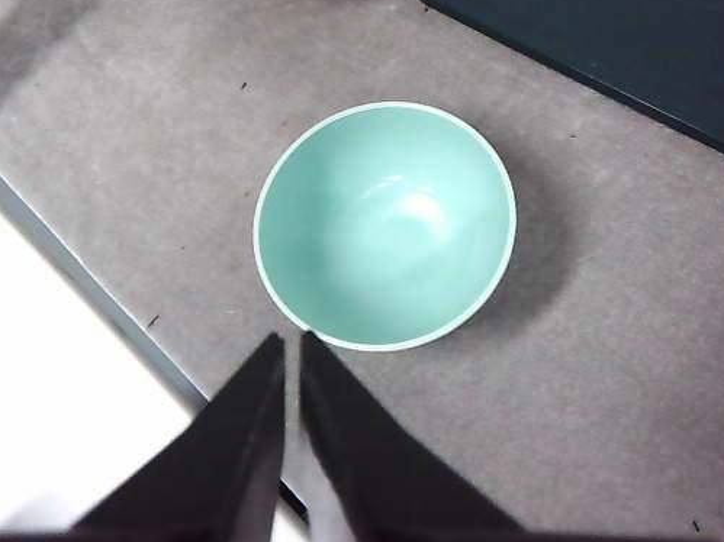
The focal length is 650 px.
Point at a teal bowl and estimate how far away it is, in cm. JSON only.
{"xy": [383, 223], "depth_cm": 35.3}
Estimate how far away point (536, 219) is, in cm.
32.8
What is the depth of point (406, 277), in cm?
33.7
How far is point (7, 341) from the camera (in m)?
0.408
